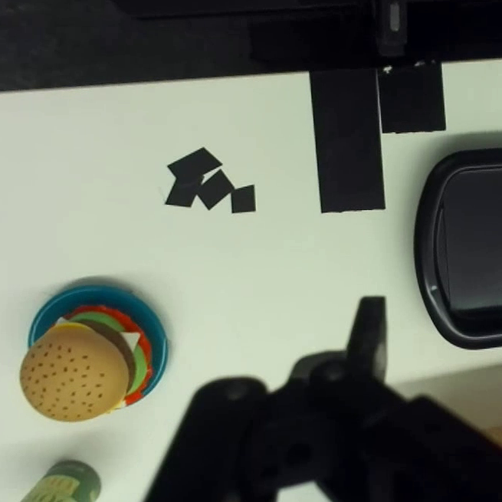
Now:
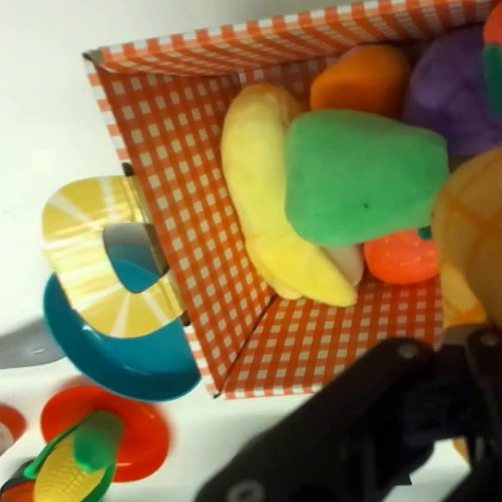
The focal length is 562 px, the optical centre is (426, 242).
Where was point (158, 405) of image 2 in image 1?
out of view
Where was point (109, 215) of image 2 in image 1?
out of view
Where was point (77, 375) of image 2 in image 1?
out of view
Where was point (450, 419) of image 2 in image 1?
on the gripper
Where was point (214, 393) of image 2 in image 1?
out of view
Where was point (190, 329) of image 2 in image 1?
out of view
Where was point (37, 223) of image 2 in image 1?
out of view
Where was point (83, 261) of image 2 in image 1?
out of view
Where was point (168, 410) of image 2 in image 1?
out of view
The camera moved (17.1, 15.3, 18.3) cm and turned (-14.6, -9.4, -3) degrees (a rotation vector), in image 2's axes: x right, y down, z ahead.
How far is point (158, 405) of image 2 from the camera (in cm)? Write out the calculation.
Match in image 1: out of view, so can't triangulate
Depth ≈ 43.3 cm
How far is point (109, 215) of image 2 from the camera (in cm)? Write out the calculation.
Match in image 1: out of view, so can't triangulate
Depth ≈ 24.4 cm
